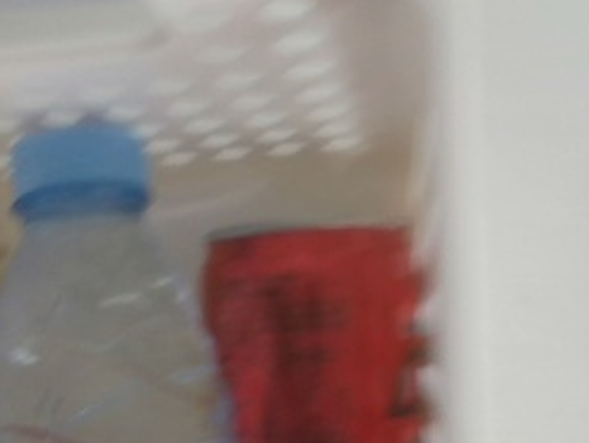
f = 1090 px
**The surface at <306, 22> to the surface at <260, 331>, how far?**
81 millimetres

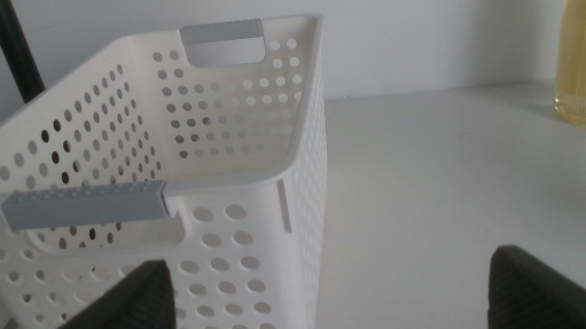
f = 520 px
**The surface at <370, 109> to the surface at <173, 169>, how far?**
233 millimetres

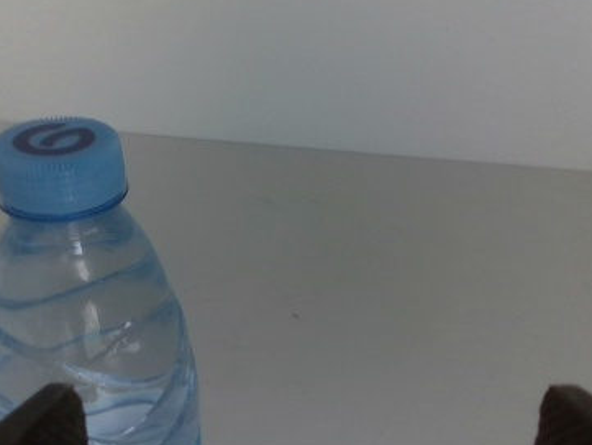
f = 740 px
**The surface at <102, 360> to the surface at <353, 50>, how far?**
410 millimetres

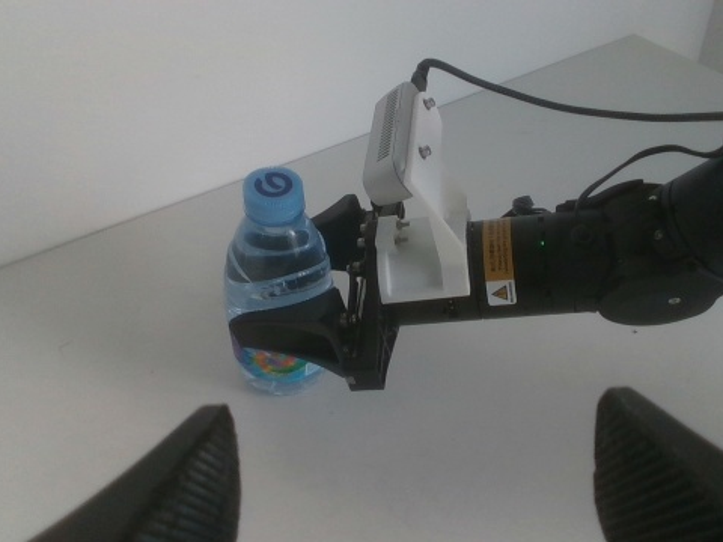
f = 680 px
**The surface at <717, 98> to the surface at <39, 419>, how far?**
697 millimetres

